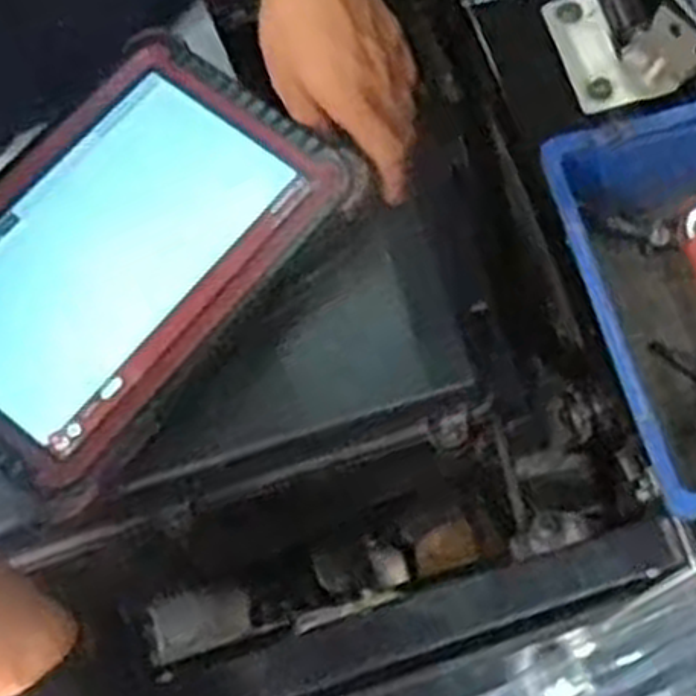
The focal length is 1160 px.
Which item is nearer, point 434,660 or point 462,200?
point 434,660

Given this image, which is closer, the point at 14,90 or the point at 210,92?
the point at 210,92

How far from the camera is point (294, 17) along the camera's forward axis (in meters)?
0.680

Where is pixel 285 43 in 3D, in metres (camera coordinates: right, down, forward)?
(-0.037, -0.180, 0.687)

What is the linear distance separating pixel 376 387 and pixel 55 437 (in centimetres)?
19.2

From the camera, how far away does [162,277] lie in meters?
0.695

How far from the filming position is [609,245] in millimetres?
701

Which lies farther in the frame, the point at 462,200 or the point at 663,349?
the point at 462,200

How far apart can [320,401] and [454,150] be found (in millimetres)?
260

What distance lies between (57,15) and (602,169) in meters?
0.425

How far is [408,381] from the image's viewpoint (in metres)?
0.728

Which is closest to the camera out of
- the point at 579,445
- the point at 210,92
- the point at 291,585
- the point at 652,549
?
the point at 652,549

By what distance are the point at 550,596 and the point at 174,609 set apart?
0.420m

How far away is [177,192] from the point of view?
0.711 meters

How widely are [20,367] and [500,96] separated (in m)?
0.412

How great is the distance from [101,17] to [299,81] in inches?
9.82

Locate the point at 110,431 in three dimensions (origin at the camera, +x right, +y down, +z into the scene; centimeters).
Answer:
(-13.2, 4.6, 66.6)

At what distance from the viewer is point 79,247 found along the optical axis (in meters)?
0.707

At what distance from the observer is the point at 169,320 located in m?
0.686

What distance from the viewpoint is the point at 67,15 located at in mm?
861

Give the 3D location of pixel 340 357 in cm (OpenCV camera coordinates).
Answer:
(-0.4, 0.5, 72.2)

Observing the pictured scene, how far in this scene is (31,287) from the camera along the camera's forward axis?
0.700m

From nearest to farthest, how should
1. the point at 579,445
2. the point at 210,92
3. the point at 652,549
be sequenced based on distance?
1. the point at 652,549
2. the point at 210,92
3. the point at 579,445
